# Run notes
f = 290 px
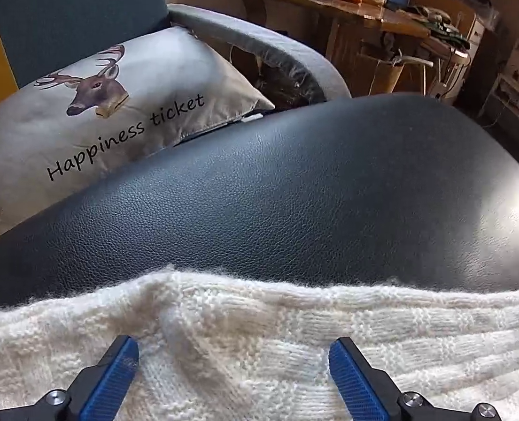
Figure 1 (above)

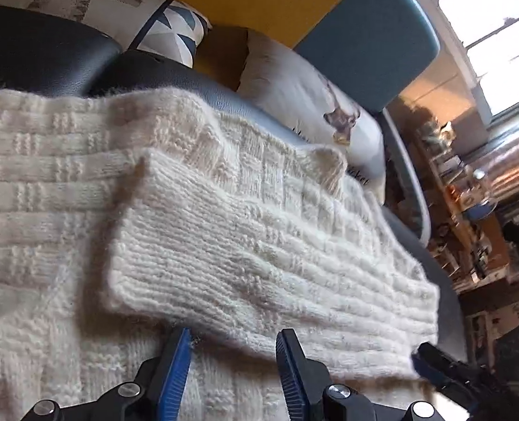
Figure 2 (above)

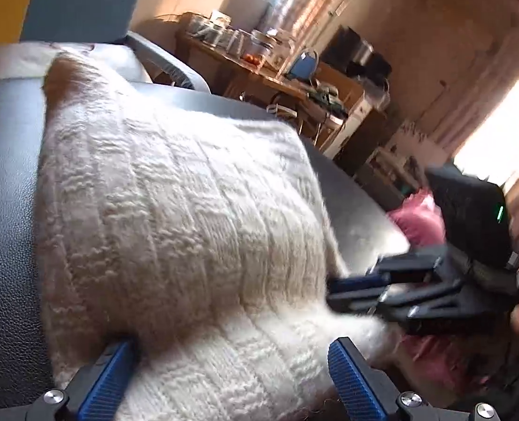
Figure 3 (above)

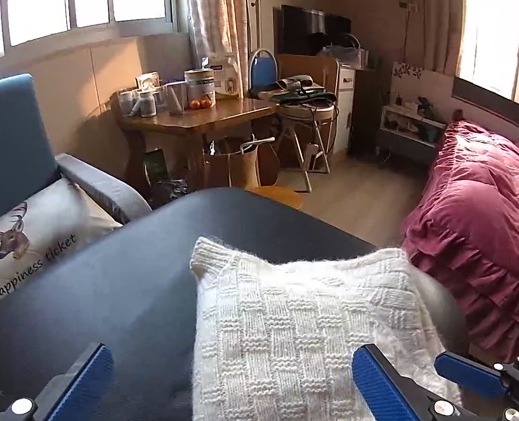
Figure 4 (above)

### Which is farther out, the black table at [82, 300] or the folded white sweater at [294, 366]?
The black table is farther.

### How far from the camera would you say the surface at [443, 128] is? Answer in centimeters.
The depth is 190.7 cm.

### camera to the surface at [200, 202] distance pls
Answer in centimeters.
53.4 cm, roughly.

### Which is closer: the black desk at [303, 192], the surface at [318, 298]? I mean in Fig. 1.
The surface at [318, 298].

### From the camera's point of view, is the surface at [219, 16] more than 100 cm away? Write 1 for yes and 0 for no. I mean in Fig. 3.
1

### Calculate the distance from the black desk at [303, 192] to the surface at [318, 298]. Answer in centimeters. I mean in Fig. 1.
It comes to 7.9 cm.

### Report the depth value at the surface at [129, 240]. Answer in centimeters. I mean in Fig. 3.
About 10.5 cm from the camera.

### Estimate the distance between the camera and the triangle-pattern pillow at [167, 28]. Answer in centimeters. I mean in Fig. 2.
Somewhere near 43.0 cm.

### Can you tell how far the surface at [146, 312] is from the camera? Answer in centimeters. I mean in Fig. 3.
That's 10.7 cm.

